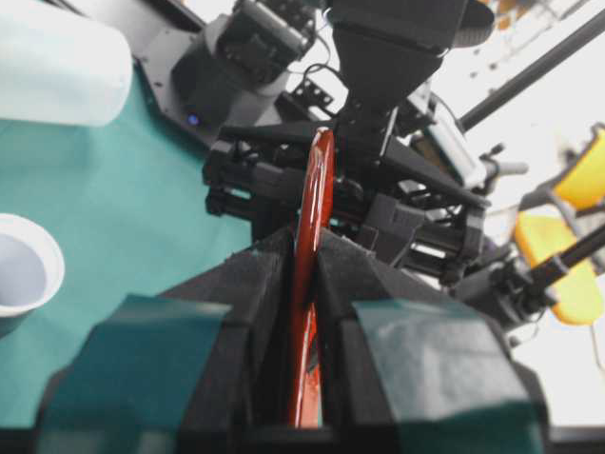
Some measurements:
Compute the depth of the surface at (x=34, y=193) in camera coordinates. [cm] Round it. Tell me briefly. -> Depth: 59 centimetres.
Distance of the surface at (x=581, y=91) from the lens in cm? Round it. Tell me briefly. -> Estimated at 365 centimetres.
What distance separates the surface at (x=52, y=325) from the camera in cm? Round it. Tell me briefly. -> The depth is 53 centimetres.
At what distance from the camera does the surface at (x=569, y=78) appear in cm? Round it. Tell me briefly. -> The depth is 365 centimetres.
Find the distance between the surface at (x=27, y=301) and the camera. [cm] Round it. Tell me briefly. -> Its depth is about 48 centimetres.
